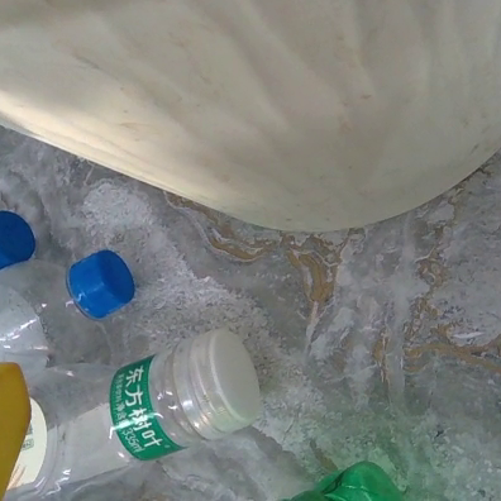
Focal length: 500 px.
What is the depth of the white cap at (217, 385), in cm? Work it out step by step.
Actual span ≈ 3.8 cm
Edge pixels: (199, 335), (234, 430)
Apparent span = √((234 - 199)² + (430 - 335)²) = 101 px
Distance = focal length × actual span / apparent span = 500 × 3.8 / 101 = 18.8 cm
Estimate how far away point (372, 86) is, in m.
0.11
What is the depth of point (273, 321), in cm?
22.5
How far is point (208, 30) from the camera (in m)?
0.08
